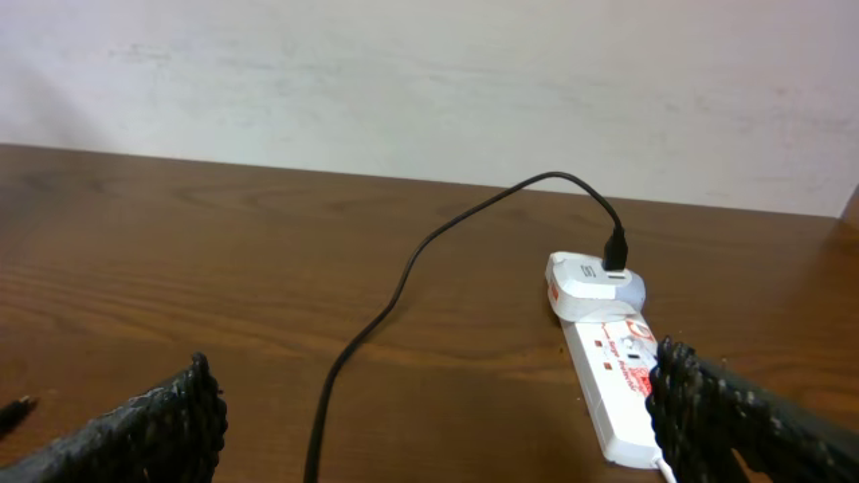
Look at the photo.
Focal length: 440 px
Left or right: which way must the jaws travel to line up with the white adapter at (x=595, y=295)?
right
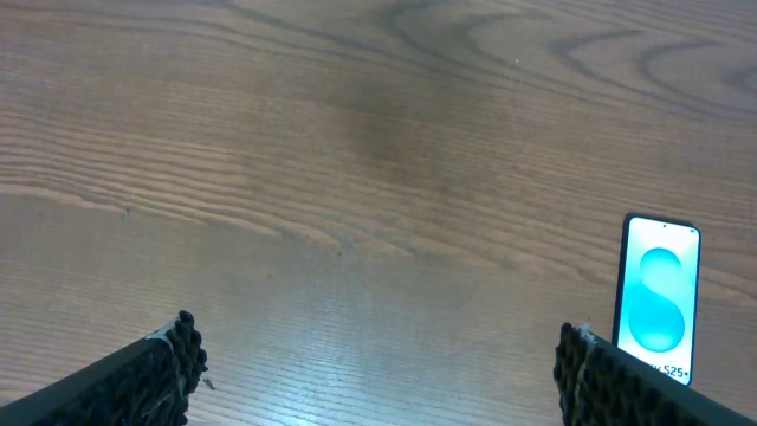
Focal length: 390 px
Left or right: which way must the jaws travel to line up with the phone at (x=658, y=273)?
right
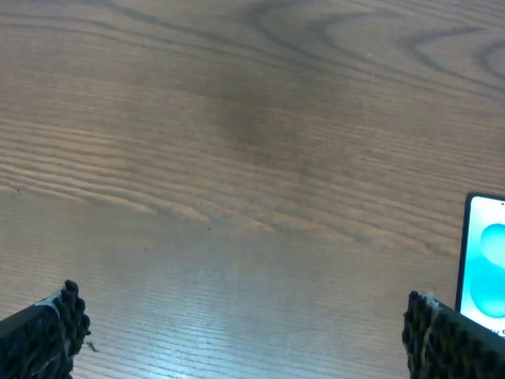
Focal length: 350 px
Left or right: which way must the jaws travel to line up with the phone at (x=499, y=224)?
right
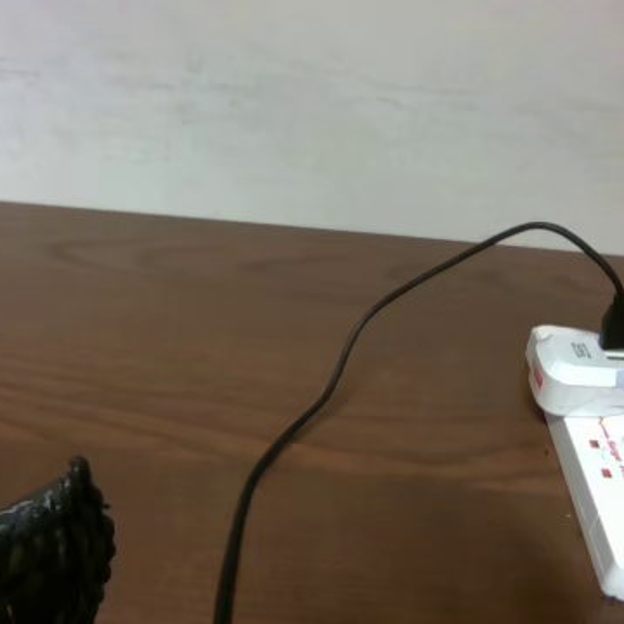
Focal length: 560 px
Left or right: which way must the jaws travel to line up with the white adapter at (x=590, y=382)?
right
